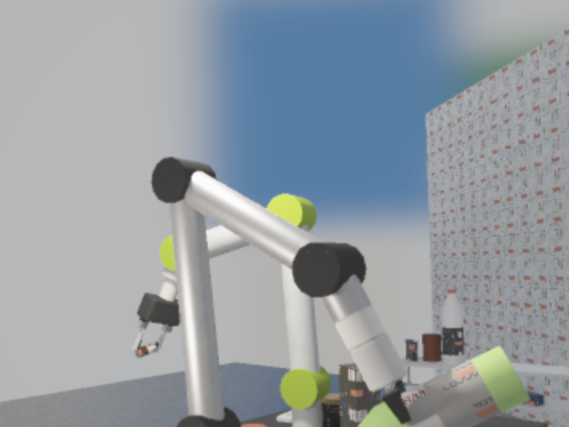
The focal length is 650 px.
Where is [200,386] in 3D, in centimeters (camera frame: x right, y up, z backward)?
(-13.5, -27.9, -102.6)

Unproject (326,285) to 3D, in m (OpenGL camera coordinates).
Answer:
(0.057, -0.098, -0.870)

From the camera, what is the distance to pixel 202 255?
3.488 ft

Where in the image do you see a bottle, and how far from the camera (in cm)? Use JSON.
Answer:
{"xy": [430, 413], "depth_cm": 82.8}

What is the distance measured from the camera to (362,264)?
0.921 metres

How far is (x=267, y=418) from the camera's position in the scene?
1776mm

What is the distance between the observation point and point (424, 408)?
2.729 ft

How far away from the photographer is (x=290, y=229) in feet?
3.097

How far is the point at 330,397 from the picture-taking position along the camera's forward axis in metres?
1.552

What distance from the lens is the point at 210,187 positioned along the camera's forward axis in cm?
103.5

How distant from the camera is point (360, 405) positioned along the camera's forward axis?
1390 mm
